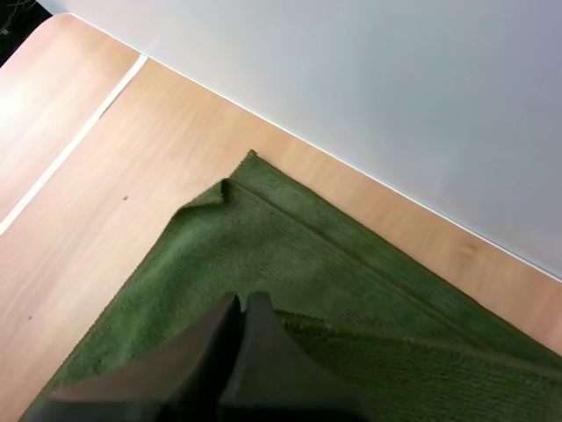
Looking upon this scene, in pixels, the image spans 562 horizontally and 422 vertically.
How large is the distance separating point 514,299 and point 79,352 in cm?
27.7

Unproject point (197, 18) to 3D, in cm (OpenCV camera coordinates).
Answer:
(-4.7, -10.4, 17.9)

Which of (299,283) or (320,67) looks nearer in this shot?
(320,67)

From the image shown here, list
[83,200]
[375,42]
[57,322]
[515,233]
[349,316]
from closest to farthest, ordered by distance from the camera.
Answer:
[375,42], [515,233], [349,316], [57,322], [83,200]

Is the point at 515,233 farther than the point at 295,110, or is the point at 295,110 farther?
the point at 295,110

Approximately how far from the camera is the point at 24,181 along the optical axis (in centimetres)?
33.3

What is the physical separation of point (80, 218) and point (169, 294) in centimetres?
12.3

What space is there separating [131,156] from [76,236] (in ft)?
0.265

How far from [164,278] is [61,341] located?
97 millimetres

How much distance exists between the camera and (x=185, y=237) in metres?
0.245

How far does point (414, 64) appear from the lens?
108mm

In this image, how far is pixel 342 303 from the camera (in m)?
0.197

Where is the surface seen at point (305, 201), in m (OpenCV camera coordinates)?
(0.013, -0.008, 0.228)

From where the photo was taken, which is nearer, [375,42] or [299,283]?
[375,42]

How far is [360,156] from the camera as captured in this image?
0.678 ft

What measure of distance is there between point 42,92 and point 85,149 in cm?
12.8

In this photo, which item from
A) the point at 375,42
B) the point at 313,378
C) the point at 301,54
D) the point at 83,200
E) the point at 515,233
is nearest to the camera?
the point at 313,378

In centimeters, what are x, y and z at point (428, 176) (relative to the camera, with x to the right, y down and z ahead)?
(7.2, -1.9, 17.1)

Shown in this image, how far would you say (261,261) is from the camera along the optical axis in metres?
0.220

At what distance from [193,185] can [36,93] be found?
269 millimetres

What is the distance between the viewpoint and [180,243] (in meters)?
0.244

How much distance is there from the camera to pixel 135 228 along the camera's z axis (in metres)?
0.267

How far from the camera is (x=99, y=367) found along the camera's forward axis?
231 millimetres
